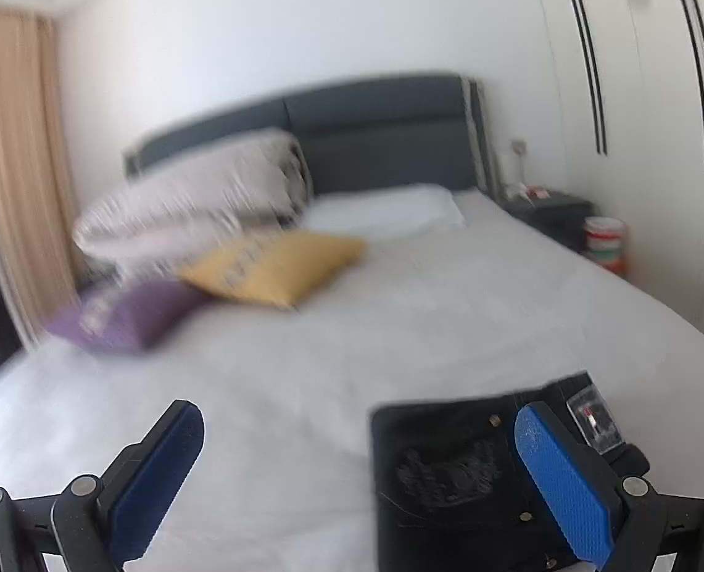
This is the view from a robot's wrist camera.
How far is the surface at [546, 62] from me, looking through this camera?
1.81 m
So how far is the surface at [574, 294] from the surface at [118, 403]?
0.99 m
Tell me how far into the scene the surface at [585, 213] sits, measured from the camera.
1.70 m
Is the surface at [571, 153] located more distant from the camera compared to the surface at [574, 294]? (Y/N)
Y
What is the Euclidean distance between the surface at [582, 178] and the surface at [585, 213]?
0.42 m
